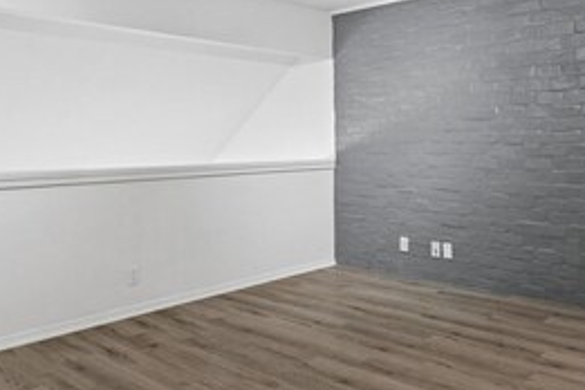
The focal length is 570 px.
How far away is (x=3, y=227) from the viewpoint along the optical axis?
11.8ft

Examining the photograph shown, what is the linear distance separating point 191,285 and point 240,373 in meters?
1.54

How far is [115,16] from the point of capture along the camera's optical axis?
3.66 metres

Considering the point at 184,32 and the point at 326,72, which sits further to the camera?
the point at 326,72

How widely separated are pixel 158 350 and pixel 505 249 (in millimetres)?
2488

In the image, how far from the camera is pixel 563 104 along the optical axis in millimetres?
3739

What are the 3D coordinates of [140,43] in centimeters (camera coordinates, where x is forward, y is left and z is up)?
(401, 103, 107)

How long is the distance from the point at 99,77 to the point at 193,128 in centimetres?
107

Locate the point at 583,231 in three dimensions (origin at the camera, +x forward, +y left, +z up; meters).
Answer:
(3.73, -1.99, -0.24)

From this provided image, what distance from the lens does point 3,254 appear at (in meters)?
3.62

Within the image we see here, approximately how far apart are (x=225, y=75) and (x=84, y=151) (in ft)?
4.06

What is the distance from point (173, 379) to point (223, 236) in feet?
5.76

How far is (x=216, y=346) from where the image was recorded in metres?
3.47

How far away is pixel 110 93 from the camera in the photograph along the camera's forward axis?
4.18 metres

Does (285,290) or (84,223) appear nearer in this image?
(84,223)

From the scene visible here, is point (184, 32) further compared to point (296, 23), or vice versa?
point (296, 23)

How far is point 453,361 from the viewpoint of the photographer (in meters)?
3.06

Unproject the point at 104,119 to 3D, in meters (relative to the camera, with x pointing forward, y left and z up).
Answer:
(4.28, 1.34, 0.57)

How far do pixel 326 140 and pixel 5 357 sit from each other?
122 inches

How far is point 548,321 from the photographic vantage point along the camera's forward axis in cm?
360

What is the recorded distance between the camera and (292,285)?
478 centimetres
